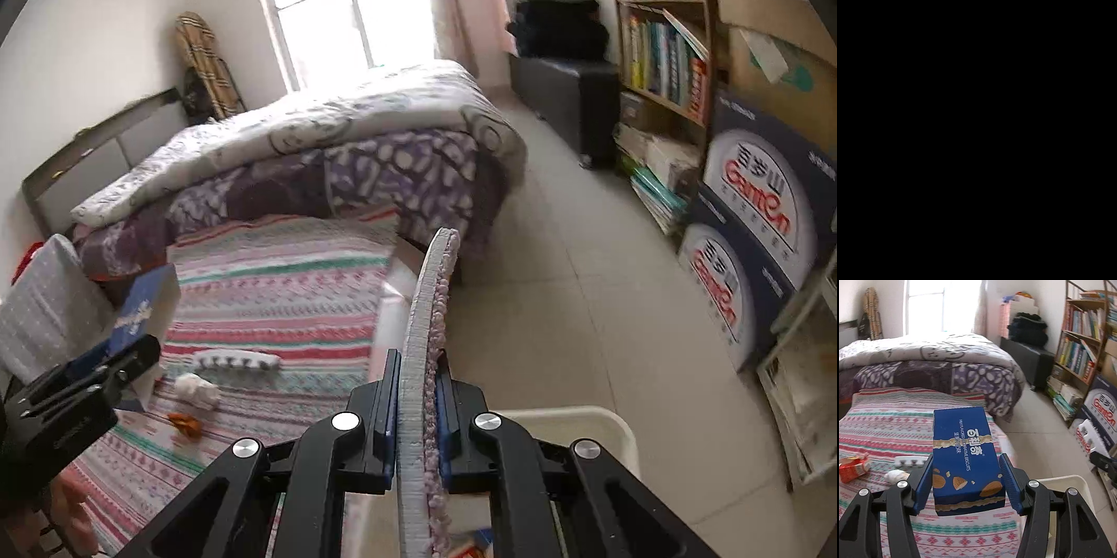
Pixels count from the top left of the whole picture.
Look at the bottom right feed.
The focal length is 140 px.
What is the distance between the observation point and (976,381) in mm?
557

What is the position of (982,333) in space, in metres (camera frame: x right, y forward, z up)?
(0.105, 2.071, 1.475)

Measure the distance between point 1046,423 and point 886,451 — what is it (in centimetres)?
96.4

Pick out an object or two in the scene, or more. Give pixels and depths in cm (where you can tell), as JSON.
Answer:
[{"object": "red carton", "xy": [850, 469]}, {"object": "striped table cloth", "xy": [885, 427], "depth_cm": 35.0}, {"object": "blue biscuit box", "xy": [965, 461], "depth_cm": 10.8}]

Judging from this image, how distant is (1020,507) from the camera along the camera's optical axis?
0.205 feet

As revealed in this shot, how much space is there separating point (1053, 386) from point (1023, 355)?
52.6 cm

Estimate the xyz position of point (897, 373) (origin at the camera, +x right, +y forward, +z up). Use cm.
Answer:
(-34.8, 51.5, 20.1)

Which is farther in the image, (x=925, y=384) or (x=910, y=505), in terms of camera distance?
(x=925, y=384)

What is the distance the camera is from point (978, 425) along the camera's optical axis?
0.133 meters

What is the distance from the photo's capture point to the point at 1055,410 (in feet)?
3.505

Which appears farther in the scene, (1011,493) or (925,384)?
(925,384)

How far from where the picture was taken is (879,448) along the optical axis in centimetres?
29.4

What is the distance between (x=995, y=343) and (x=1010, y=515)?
2.605m

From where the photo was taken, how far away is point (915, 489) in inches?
2.73

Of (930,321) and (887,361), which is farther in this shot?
(930,321)

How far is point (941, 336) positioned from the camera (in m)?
1.077

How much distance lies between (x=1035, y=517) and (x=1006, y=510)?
0.736ft

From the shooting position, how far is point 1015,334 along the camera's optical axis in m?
1.489
